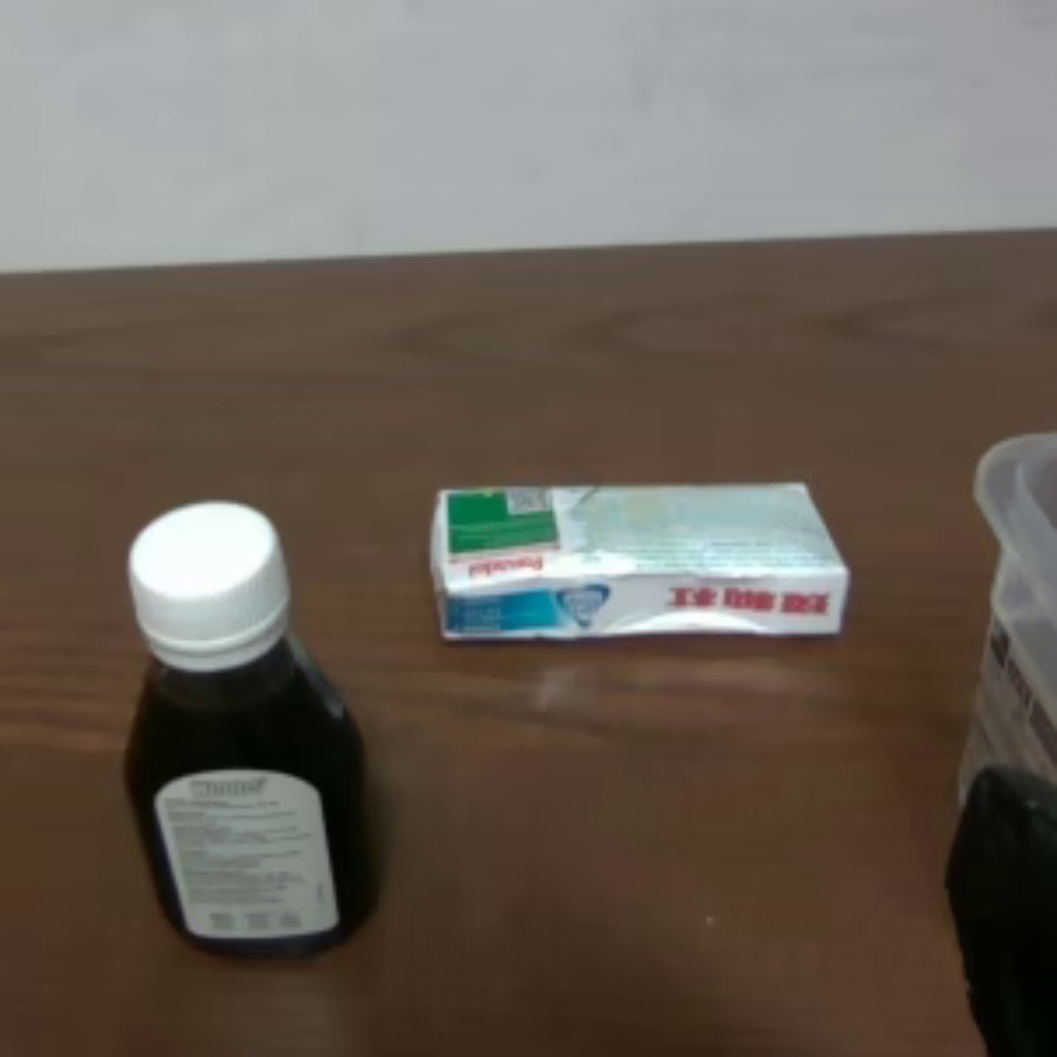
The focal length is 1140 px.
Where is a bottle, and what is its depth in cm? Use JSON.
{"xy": [243, 764], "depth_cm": 23.2}
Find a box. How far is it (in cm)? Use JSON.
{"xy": [568, 565], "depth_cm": 33.5}
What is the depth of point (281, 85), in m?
0.56
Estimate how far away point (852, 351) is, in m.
0.49
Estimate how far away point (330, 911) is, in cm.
26.0
